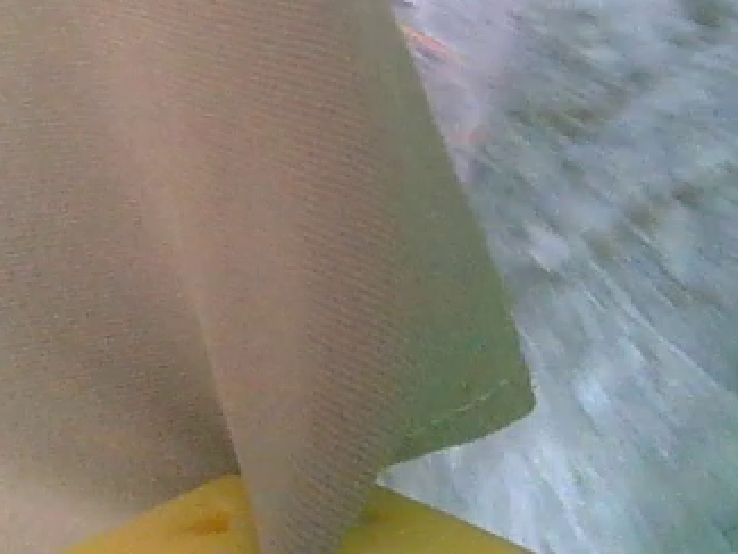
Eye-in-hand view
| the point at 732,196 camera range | 5.5 inches |
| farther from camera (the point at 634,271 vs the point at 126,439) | The point at 634,271 |
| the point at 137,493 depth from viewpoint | 4.7 inches |
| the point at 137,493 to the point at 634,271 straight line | 3.2 inches |
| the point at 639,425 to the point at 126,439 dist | 3.2 inches |
